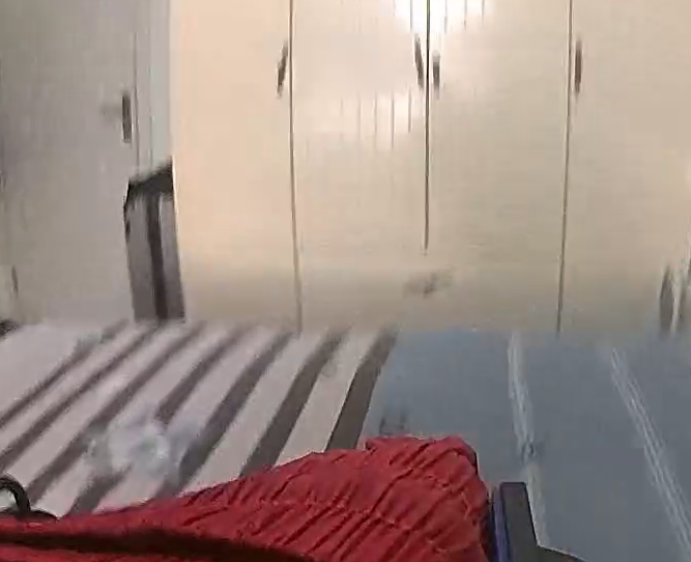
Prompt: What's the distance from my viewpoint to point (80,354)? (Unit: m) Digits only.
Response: 1.265

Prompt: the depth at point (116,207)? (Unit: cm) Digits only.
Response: 264.8

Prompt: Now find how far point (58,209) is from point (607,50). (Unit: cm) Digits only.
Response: 234.6

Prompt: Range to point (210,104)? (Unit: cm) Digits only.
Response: 184.4

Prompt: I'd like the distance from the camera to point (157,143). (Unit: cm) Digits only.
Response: 253.3

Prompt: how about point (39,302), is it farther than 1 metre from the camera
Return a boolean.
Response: true

